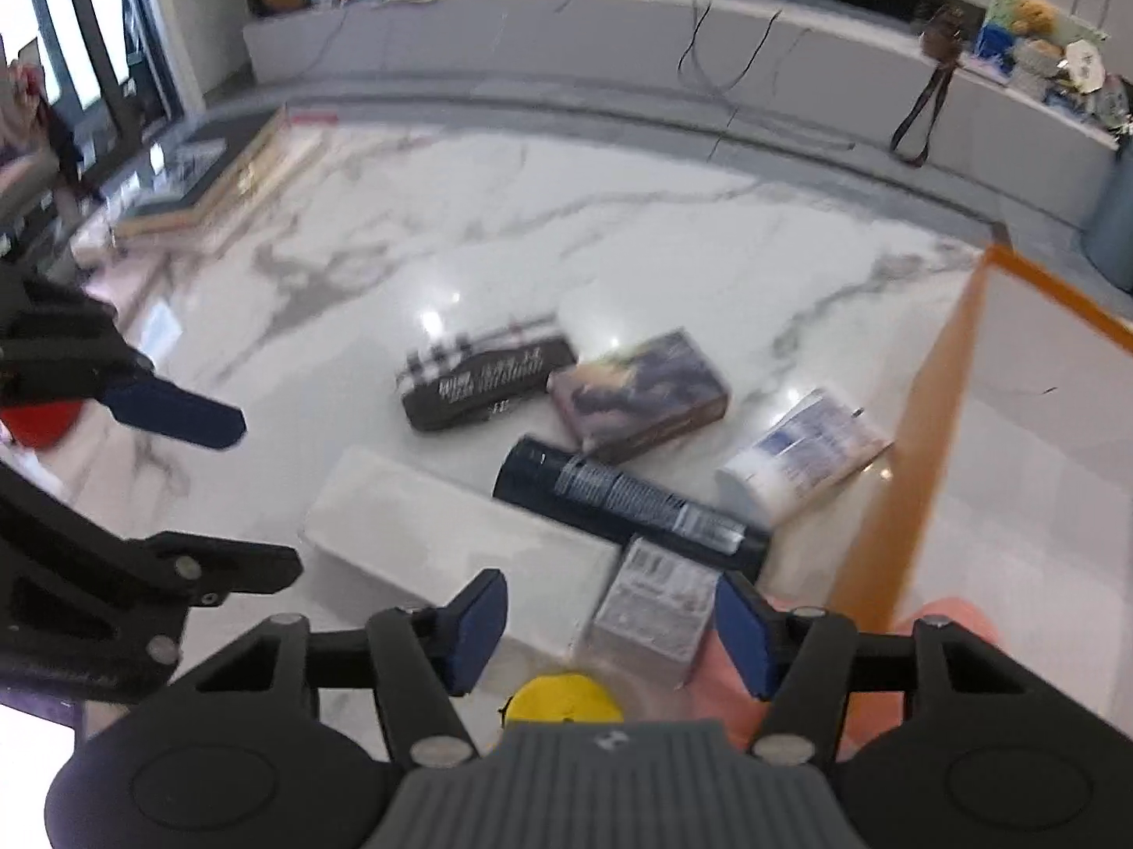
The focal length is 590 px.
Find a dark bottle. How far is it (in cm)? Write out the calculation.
Location: (578, 491)
Edges: (504, 463), (764, 561)
Apparent size = √((764 - 504)² + (561 - 463)²) = 278 px
True size ≈ 13.3 cm
Distance = focal length · true size / apparent size = 590 · 13.3 / 278 = 28.2 cm
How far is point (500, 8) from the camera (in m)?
1.393
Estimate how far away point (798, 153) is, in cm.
131.7
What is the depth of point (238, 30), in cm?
172.1
